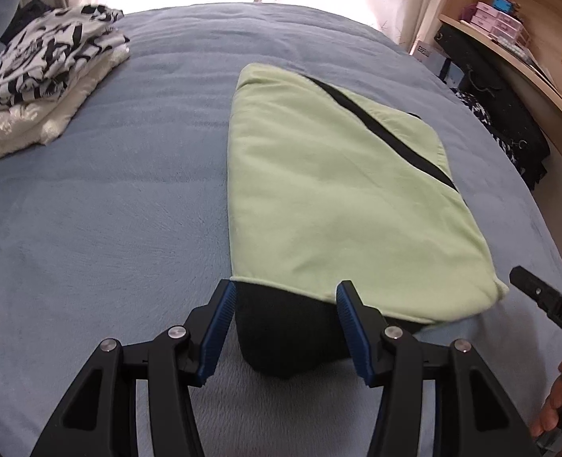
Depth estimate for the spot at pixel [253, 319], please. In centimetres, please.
Maybe 13.8 cm.
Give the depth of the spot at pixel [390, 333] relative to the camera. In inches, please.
It's roughly 2.8 in from the lens.
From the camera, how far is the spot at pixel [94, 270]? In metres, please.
Estimated at 0.172 m.
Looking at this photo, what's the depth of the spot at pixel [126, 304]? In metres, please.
About 0.167 m.
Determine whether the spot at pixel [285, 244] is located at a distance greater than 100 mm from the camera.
Yes.
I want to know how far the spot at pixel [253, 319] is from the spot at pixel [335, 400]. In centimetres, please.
My estimate is 9.8 cm.
